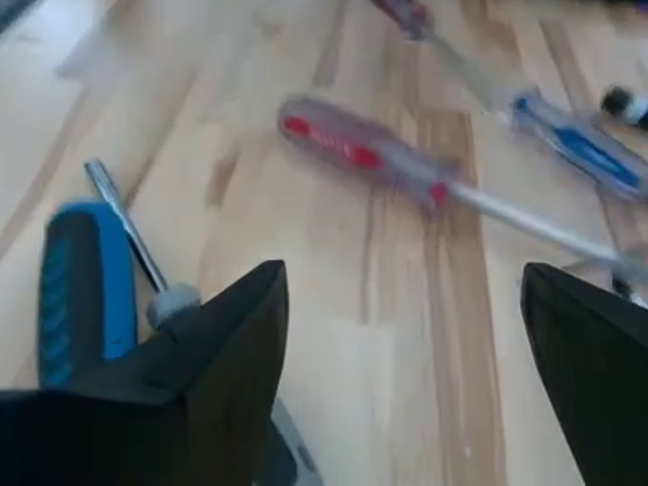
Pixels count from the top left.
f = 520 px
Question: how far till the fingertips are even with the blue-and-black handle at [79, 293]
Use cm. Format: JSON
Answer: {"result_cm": 6.8}

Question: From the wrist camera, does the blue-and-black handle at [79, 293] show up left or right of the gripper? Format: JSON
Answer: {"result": "left"}

